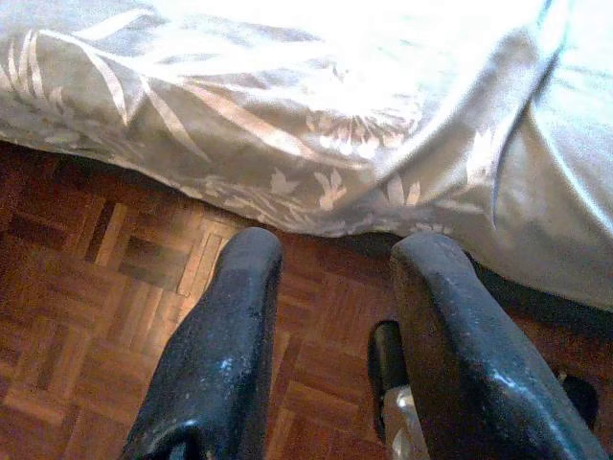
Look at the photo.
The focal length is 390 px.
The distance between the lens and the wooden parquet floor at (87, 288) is 0.74 meters.
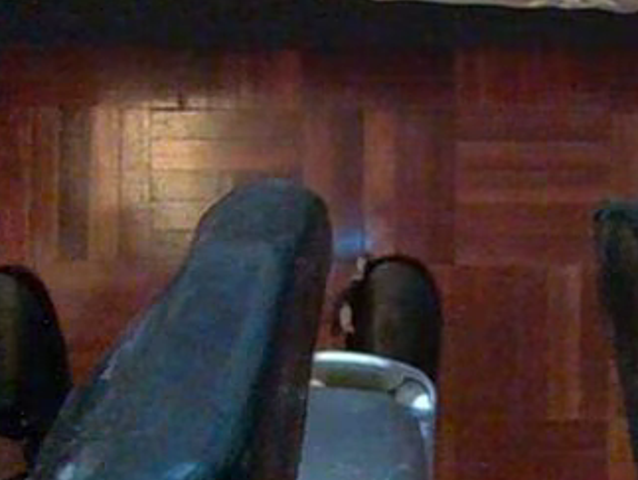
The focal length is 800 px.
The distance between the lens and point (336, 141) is 0.69 meters.
